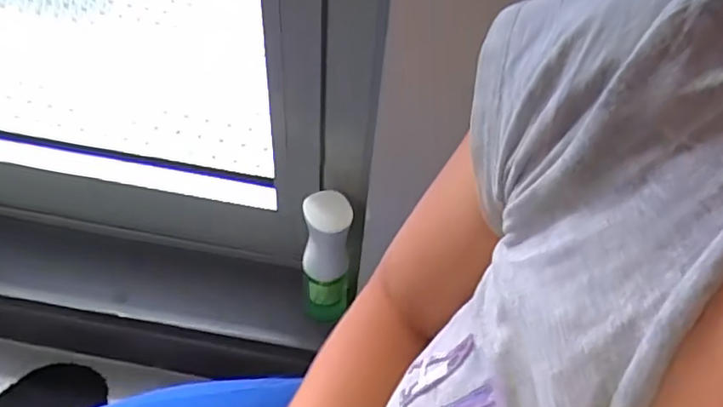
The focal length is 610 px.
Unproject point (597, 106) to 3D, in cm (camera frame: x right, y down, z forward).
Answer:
(8.0, -3.3, 20.8)

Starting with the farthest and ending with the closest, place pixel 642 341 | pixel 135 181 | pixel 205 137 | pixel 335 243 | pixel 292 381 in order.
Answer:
pixel 205 137
pixel 135 181
pixel 335 243
pixel 292 381
pixel 642 341

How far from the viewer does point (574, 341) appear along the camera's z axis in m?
0.207

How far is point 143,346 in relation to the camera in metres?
0.763

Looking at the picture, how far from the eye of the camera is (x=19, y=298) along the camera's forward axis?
753 mm

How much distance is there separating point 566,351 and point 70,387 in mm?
738

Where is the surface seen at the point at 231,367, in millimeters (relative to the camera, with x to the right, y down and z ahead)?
(-161, 203, 761)

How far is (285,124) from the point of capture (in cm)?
63.7

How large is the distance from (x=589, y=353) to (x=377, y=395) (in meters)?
0.168

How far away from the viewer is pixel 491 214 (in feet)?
0.877

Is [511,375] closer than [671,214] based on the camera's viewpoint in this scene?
No

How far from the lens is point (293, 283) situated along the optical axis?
76.9 cm

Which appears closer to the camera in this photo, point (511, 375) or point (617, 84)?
point (617, 84)

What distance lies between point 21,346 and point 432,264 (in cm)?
67.9

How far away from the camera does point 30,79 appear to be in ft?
3.642

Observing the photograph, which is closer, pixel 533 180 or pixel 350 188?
pixel 533 180

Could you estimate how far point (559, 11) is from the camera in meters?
0.241

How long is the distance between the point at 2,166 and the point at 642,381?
755mm

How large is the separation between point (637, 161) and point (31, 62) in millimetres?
1192

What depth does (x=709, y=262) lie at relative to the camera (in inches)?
7.24

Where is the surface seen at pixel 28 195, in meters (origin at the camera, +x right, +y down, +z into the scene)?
(-0.417, -0.010, 0.770)

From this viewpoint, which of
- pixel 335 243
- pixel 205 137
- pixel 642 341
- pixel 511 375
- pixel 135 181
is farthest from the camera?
pixel 205 137

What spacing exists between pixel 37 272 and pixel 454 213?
65.1cm
